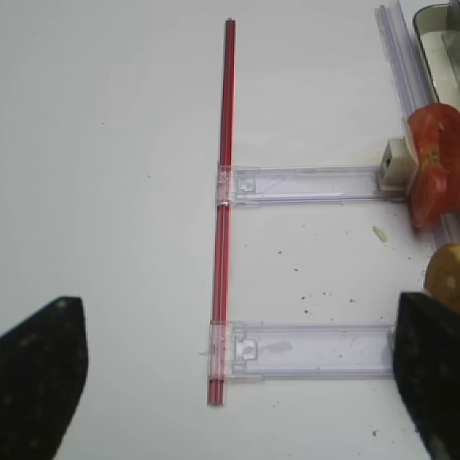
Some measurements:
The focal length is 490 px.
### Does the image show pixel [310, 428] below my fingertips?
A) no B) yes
B

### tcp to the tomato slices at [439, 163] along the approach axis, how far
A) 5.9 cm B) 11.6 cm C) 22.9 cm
C

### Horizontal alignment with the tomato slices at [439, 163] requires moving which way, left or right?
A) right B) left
A

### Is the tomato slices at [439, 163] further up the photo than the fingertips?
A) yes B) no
A

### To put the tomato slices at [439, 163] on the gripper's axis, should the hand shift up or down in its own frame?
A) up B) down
B

